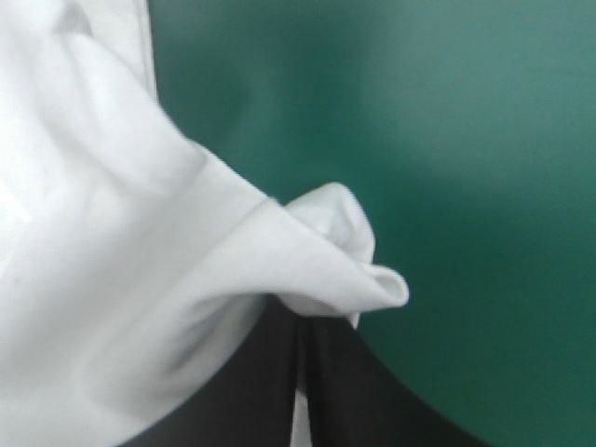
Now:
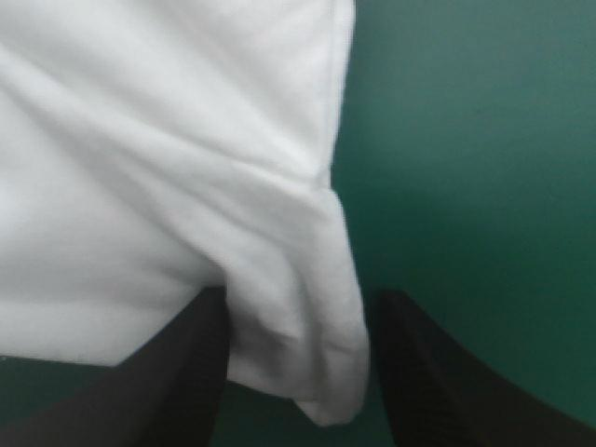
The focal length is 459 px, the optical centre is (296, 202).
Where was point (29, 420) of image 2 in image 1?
on the gripper
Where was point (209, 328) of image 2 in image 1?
on the gripper
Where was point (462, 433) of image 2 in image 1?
on the gripper
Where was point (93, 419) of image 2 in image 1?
on the gripper
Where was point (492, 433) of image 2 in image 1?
on the gripper
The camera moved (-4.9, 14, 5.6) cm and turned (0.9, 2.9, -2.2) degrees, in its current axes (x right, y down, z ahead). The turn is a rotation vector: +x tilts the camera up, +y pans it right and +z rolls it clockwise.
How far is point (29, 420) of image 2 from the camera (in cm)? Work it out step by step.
Same point in image 1: it moves with the camera, so can't triangulate
Estimated depth ≈ 6.4 cm
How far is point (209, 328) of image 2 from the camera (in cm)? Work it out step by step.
Same point in image 1: it moves with the camera, so can't triangulate
Estimated depth ≈ 10.1 cm
